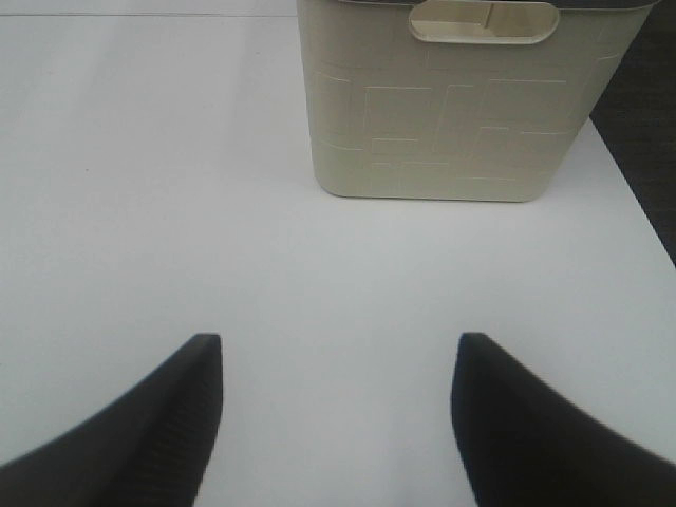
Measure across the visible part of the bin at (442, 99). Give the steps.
Real size ≈ 21.7 cm
Edges: (307, 100), (596, 100)
Size in the image = 596 - 307 = 289 px
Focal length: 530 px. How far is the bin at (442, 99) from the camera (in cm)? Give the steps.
Depth = focal length · real size / size in the image = 530 · 21.7 / 289 = 39.8 cm
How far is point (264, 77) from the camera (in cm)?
60.5
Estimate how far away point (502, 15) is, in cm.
66.2
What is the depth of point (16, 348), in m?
0.387
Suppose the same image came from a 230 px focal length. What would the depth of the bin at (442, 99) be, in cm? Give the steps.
Depth = focal length · real size / size in the image = 230 · 21.7 / 289 = 17.3 cm
